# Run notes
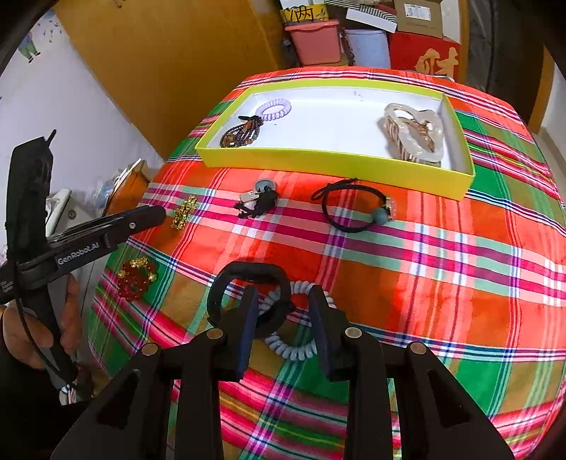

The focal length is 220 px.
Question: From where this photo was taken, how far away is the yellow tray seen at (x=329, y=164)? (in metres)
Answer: 0.176

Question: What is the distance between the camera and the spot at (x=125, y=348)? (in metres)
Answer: 0.165

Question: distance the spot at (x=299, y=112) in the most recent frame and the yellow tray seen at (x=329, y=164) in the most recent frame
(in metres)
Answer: 0.127

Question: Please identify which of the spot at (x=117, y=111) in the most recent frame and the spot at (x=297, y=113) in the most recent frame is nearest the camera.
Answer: spot at (x=297, y=113) in the most recent frame

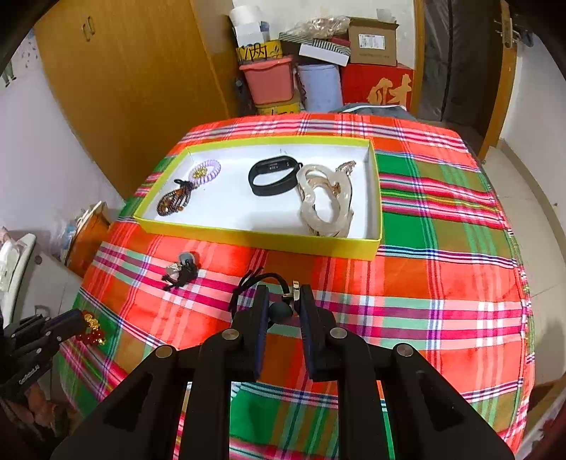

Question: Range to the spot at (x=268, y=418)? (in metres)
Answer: 0.122

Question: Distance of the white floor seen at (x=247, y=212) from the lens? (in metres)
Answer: 0.240

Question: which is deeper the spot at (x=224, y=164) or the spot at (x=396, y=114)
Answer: spot at (x=396, y=114)

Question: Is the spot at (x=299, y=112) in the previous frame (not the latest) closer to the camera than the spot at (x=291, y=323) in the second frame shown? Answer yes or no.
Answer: no

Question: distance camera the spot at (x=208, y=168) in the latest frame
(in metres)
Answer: 0.304

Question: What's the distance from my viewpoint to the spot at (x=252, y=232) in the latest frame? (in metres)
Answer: 0.186

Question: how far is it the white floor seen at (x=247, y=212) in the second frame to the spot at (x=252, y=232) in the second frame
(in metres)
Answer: 0.061

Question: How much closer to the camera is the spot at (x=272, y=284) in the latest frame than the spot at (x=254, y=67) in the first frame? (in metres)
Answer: 0.395

